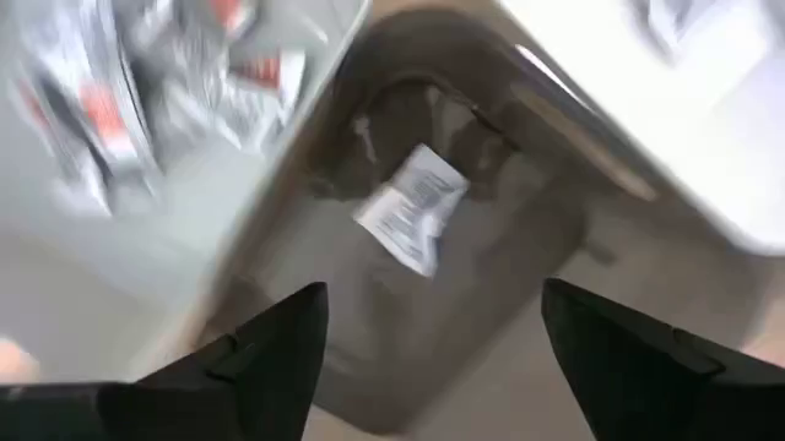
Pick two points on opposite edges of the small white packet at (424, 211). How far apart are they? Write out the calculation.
Actual span ≈ 4.8 cm
Edge pixels: (388, 251), (458, 174)
Apparent span = sqrt((458 - 388)^2 + (251 - 174)^2) = 104 px
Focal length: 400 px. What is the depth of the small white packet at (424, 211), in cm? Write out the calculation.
Depth = focal length * actual span / apparent span = 400 * 4.8 / 104 = 18.5 cm
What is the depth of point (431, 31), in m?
0.10
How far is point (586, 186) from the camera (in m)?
0.18
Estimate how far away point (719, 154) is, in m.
0.10
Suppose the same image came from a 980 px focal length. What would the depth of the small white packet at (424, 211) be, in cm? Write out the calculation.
Depth = focal length * actual span / apparent span = 980 * 4.8 / 104 = 45.2 cm
